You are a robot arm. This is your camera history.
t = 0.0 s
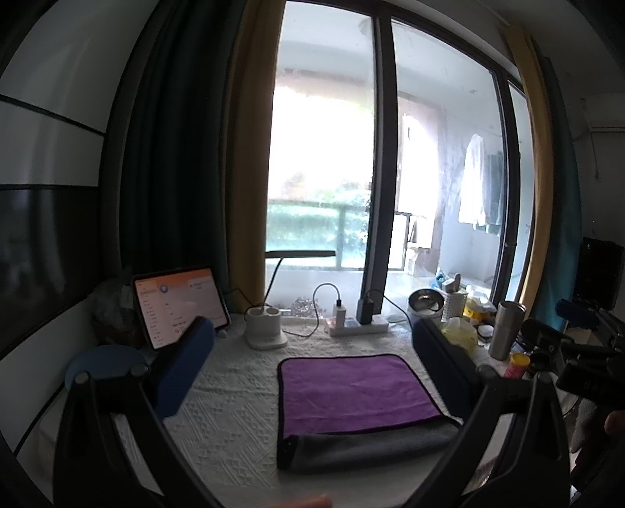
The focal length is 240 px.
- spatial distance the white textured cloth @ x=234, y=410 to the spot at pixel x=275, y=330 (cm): 28
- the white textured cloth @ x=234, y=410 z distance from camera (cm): 34
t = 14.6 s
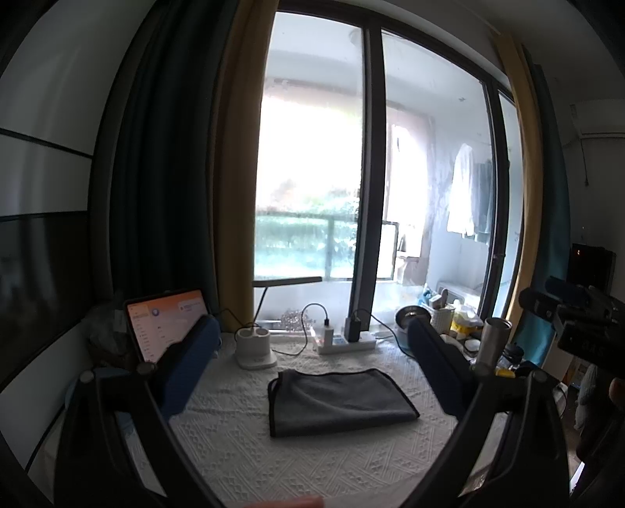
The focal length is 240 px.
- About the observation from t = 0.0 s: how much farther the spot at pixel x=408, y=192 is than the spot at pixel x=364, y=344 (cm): 23
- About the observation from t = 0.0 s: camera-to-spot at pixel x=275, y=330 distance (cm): 61
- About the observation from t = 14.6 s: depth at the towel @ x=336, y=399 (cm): 45
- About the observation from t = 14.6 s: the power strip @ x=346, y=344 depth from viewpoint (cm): 67
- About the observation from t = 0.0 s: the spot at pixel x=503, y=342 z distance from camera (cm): 45
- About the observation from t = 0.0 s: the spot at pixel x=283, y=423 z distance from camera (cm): 33
